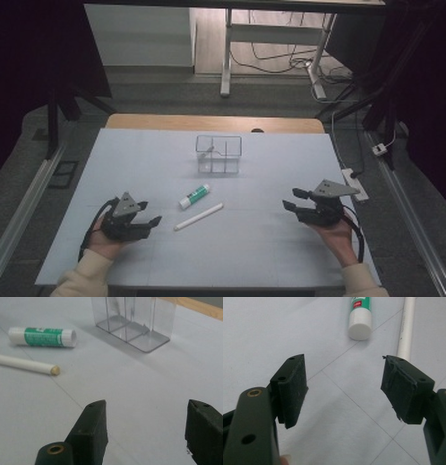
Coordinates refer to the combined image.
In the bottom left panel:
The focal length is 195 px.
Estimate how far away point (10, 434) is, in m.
0.19
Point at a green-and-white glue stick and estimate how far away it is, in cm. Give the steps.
Pixel: (43, 337)
Edge pixels: (8, 335), (75, 338)
Size in pixels = sqrt((75 - 8)^2 + (338 - 335)^2) = 67 px
True size: about 10.0 cm
Depth = focal length * true size / size in pixels = 195 * 10.0 / 67 = 29.1 cm
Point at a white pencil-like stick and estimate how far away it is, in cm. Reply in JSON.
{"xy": [10, 362], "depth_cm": 25.8}
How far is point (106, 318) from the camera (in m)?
0.30
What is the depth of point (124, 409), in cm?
21.3
